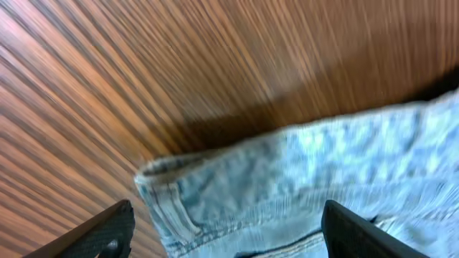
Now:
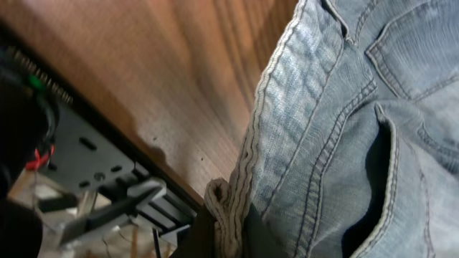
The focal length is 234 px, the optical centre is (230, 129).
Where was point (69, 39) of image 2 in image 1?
out of view
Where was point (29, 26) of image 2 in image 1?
out of view
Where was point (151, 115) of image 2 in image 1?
out of view
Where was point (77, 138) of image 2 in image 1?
moved
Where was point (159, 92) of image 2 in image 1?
out of view
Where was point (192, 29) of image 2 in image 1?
out of view
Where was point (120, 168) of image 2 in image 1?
moved
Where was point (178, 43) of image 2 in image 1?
out of view
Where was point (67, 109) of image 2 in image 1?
moved
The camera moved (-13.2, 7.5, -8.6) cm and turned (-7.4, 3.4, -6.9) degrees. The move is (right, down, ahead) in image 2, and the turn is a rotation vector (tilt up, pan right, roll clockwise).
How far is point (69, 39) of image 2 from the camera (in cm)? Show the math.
Same point in image 1: out of view, so can't triangulate
Depth by eye ≈ 15.8 cm
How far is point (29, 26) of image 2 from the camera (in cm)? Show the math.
Same point in image 1: out of view, so can't triangulate
Depth by eye ≈ 15.0 cm
